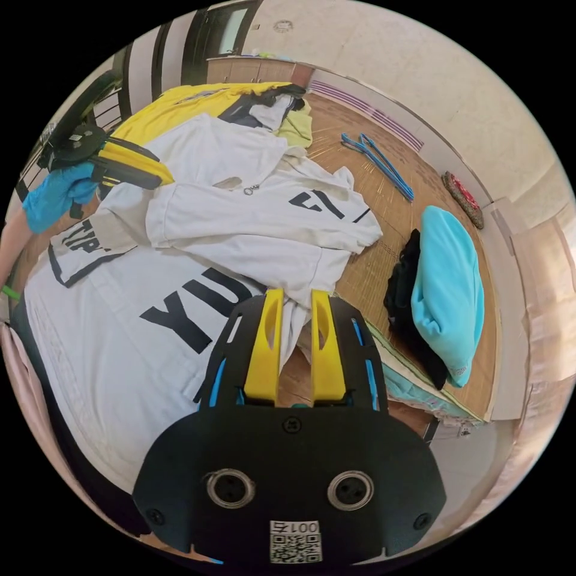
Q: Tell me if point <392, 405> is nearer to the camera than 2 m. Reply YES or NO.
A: YES
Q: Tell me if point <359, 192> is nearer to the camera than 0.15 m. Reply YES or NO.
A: NO
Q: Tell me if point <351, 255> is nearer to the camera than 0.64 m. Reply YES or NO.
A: YES
